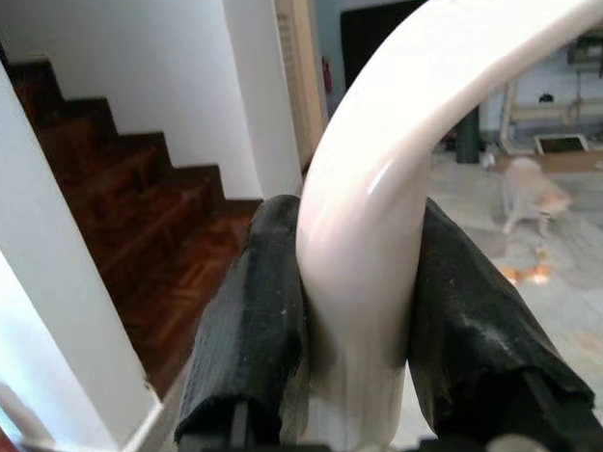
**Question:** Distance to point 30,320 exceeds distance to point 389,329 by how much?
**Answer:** Around 63.0 cm.

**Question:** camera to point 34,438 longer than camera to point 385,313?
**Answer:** Yep.

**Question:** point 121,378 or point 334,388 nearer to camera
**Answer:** Point 334,388.

